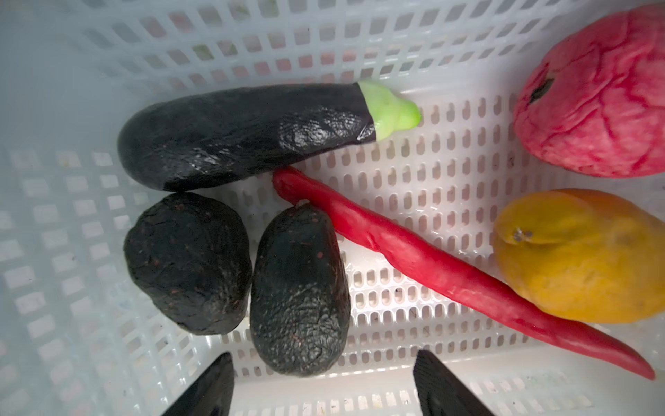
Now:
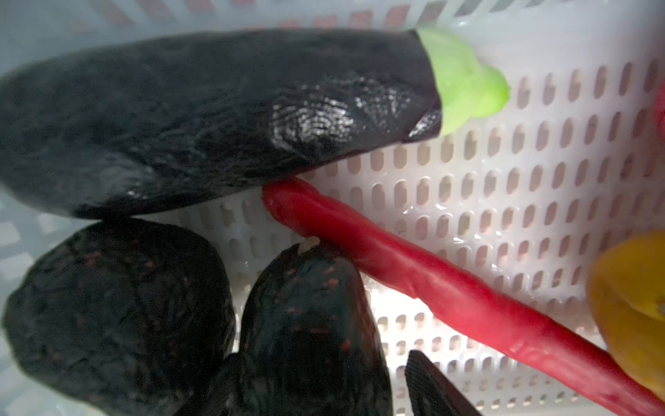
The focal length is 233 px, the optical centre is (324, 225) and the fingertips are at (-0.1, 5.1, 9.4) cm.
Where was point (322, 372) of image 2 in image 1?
[305, 268]
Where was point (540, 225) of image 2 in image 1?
[460, 200]
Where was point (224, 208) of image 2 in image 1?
[246, 194]
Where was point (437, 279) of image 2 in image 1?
[385, 231]
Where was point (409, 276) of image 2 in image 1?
[367, 231]
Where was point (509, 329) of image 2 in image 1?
[442, 273]
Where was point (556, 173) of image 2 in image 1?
[464, 164]
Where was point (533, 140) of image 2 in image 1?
[446, 144]
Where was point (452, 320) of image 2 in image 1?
[400, 264]
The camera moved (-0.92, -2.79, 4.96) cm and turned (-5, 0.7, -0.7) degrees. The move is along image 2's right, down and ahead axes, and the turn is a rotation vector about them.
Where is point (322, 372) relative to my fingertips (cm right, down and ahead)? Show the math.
Same point in image 1: (305, 268)
Lens distortion: small
Without the rotation = (305, 268) rotated by (5, -0.7, 0.7) degrees = (302, 247)
Disparity in y = 247 − 372 = -125 px
Pixels from centre = 247 − 225 = 22 px
Depth = (focal length × move down − pixels from centre × move ahead) ÷ disparity = (233 × (-2.79) − 22 × 4.96) ÷ (-125) = (-650.07 − 109.12) ÷ (-125) = -759.19 ÷ (-125) = 6.1 cm
Right of the camera ≈ 0.0 cm
Down from the camera ≈ 3.6 cm
From the fingertips = (right, down, depth) − fingertips = (0.0, 3.6, 6.1) − (-0.1, 5.1, 9.4) = (0.1, -1.5, -3.3) cm
Is that point where the fingertips would close? no
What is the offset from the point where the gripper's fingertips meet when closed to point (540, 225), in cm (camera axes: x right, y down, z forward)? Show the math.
Same point in image 1: (460, 200)
Lens distortion: small
Without the rotation = (460, 200) rotated by (5, -0.7, 0.7) degrees = (458, 181)
Disparity in x = 458 − 540 = -82 px
Pixels from centre = 458 − 324 = 134 px
Depth = (focal length × move right − pixels from centre × move ahead) ÷ disparity = (233 × (-0.92) − 134 × 4.96) ÷ (-82) = (-214.36 − 664.64) ÷ (-82) = -879 ÷ (-82) = 10.7 cm
Right of the camera = (x − centre x) × depth ÷ focal length = (540 − 324) × 10.7 ÷ 233 = 9.9 cm
Down from the camera = (y − centre y) × depth ÷ focal length = (225 − 225) × 10.7 ÷ 233 = 0.0 cm
From the fingertips = (right, down, depth) − fingertips = (9.9, 0.0, 10.7) − (-0.1, 5.1, 9.4) = (10.0, -5.1, 1.3) cm
Is that point where the fingertips would close? no
